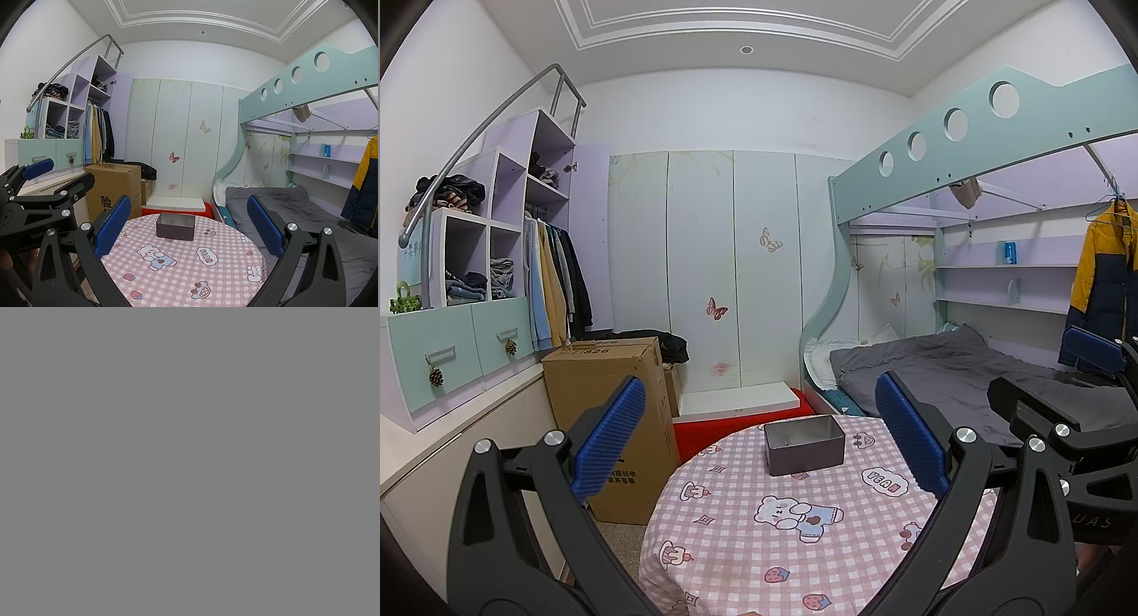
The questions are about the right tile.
At what distance from the camera does the spot at (x=572, y=465) appear in feet? Answer: 0.2 ft
Please tell me whether the spot at (x=791, y=84) or the spot at (x=758, y=480) is farther from the camera. Answer: The spot at (x=791, y=84)
Estimate, in the real 3D scene, the distance from the spot at (x=769, y=304) to the spot at (x=758, y=480). [feet] Answer: 4.3 ft
Distance of the spot at (x=707, y=334) from the lens in feet? Answer: 5.5 ft
how far away is the spot at (x=769, y=304) from the camera in this shot
[feet] Answer: 5.7 ft
is the camera less than 2.3 ft away from the spot at (x=761, y=236)
(yes/no) Answer: No
